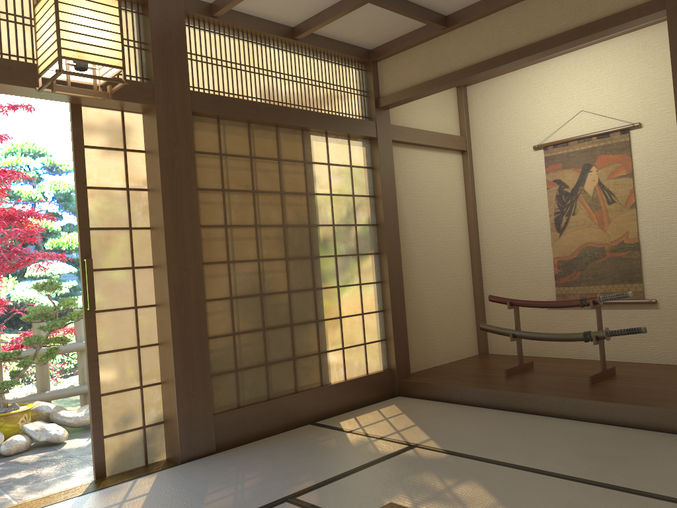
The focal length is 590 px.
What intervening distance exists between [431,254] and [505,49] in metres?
2.03

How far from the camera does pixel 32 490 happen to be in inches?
143

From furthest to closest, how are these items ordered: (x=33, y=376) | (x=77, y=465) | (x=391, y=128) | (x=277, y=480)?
(x=33, y=376) → (x=391, y=128) → (x=77, y=465) → (x=277, y=480)

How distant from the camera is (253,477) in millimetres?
3249

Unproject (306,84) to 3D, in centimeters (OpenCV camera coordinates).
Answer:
(-26, -135, 467)

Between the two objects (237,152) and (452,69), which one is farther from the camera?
(452,69)

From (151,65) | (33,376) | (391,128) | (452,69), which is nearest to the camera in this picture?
(151,65)

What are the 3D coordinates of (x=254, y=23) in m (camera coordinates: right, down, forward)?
(-0.61, -1.67, 4.25)

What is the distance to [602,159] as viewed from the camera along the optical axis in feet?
16.7

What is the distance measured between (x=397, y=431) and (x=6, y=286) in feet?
23.8

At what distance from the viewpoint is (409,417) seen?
13.9ft

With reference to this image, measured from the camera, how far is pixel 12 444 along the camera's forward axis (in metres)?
4.44

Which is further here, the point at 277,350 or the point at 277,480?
the point at 277,350

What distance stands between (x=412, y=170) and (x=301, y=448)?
2.83m

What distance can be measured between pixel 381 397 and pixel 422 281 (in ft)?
3.85

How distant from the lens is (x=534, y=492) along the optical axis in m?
2.74

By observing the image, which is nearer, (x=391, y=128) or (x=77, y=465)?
(x=77, y=465)

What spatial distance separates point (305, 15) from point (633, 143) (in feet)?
9.52

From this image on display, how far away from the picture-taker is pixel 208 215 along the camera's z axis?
3.98 metres

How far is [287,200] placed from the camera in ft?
14.6

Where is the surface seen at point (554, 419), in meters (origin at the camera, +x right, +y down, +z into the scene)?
(1.44, 1.10, 3.91)

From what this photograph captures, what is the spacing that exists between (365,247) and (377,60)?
1.63 metres

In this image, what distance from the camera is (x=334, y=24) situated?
14.8 ft
